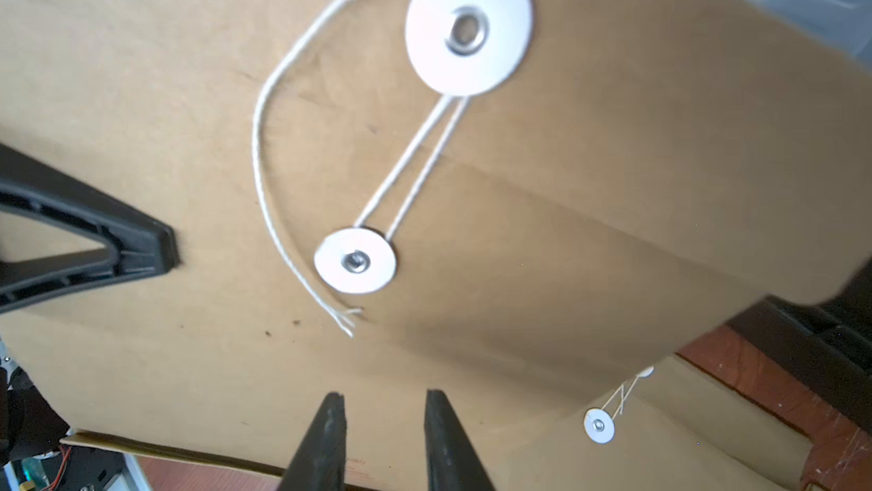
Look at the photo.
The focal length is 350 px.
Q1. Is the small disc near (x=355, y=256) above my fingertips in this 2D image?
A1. yes

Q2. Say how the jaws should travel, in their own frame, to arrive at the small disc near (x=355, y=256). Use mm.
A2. left 10; up 32; forward 23

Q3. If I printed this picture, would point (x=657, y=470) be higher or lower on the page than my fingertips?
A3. lower

